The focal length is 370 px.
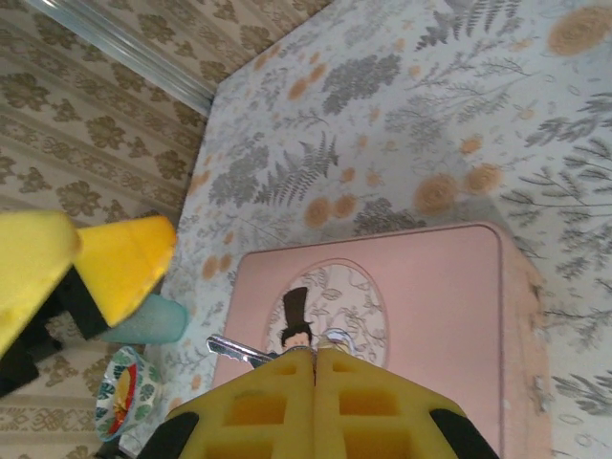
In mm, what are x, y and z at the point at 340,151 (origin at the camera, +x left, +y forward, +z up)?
(-39, 453, 94)

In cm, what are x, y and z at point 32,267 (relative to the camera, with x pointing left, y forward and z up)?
(8.0, 10.8, -1.1)

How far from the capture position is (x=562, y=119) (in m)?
0.286

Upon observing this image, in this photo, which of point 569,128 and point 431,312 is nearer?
point 431,312

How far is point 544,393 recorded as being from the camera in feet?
0.734

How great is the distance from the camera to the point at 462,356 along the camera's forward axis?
194mm

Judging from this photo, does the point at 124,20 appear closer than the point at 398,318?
No

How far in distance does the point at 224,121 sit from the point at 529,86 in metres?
0.545

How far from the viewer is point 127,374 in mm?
526

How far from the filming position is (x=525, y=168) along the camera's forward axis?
0.959 ft

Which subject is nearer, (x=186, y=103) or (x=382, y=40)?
(x=382, y=40)

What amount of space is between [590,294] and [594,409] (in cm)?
6.8

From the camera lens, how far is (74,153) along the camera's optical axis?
66.2 cm

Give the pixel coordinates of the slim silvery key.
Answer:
(234, 351)

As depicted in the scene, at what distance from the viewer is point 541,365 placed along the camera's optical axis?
0.226m

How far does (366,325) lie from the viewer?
24.0 centimetres

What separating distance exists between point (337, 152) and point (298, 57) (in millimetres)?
246

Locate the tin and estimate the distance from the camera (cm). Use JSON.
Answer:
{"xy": [430, 306], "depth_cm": 21.5}

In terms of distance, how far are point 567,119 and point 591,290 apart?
0.134m
